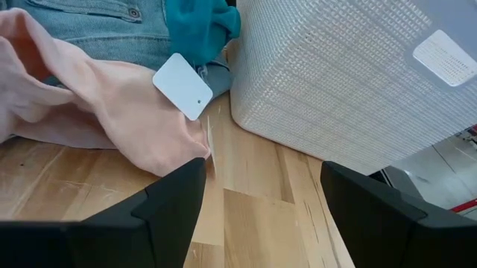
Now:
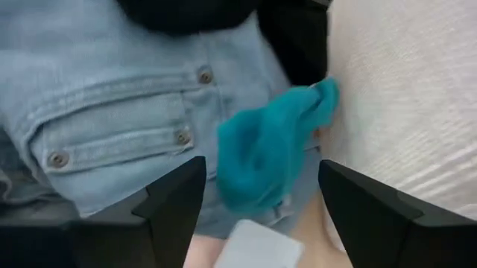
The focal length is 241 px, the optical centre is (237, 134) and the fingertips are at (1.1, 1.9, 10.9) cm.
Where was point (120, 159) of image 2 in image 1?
[87, 11]
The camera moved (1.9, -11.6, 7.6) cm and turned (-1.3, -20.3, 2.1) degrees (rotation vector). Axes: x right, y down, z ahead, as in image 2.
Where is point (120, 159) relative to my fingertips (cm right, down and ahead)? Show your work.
Match in image 1: (87, 11)
Lens distortion: small
Corrected for the turn = (87, 11) rotated by (1.3, 20.3, -2.1) degrees = (183, 25)
Shift in y = 25 - 159 = -134 px
Pixels from centre = 25 - 134 = -109 px
Depth = (focal length × move down - pixels from centre × move ahead) / shift = (241 × (-11.6) - (-109) × 7.6) / (-134) = (-2795.6 - (-828.4)) / (-134) = -1967.2 / (-134) = 14.7 cm
Right of the camera = (x - centre x) × depth / focal length = (120 - 237) × 14.7 / 241 = -7.1 cm
Down from the camera = (y - centre y) × depth / focal length = (159 - 134) × 14.7 / 241 = 1.5 cm
Offset = (right, down, depth) - fingertips = (-7.1, 1.5, 14.7) - (1.1, 1.9, 10.9) = (-8.2, -0.4, 3.8) cm
Between the fingers? no
